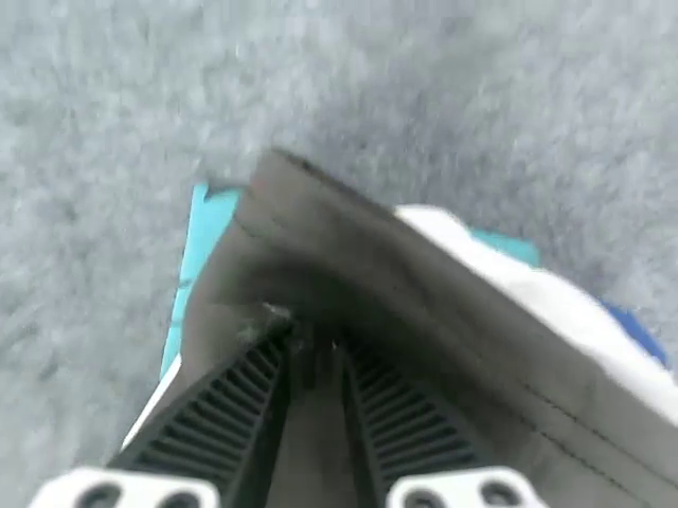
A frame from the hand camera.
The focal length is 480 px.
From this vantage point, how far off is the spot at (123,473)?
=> 7.5 cm
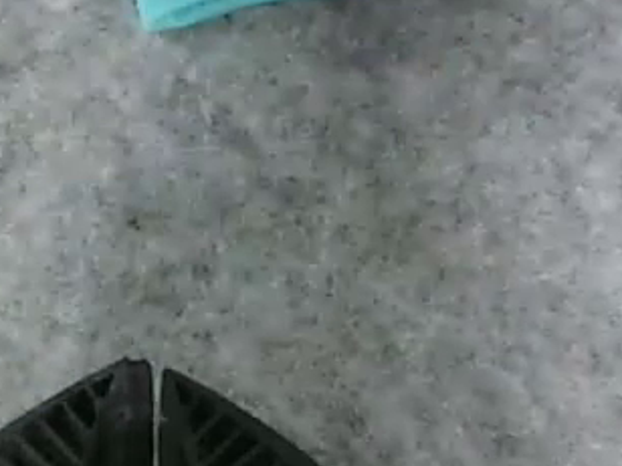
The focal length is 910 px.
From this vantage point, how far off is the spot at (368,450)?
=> 13.6 cm
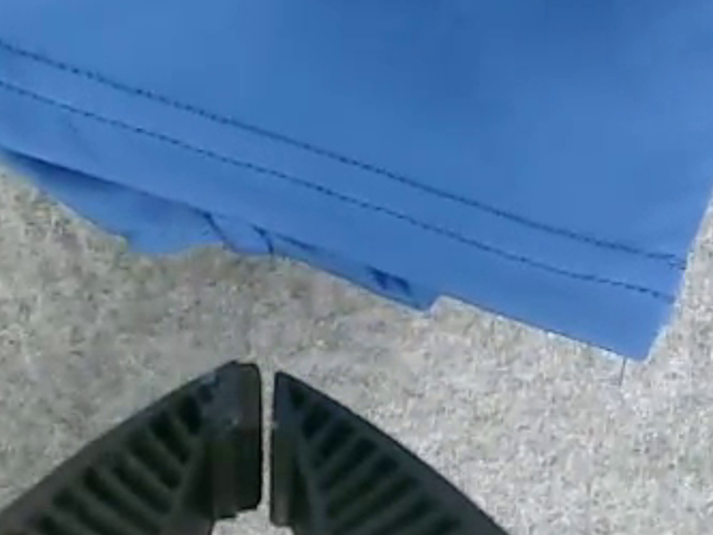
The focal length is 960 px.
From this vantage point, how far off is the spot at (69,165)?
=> 17.7 cm
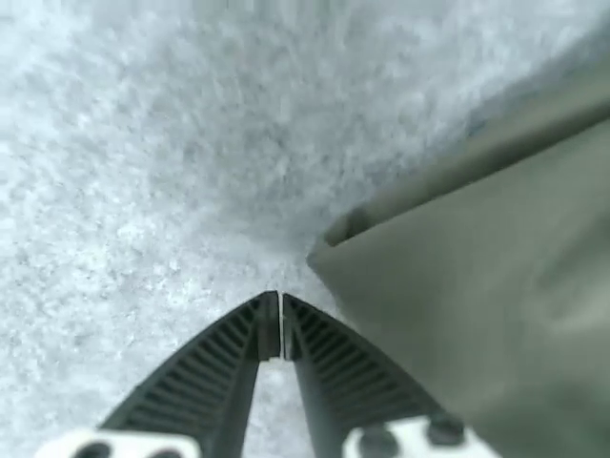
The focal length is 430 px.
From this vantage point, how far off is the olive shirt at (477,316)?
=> 14.6 cm
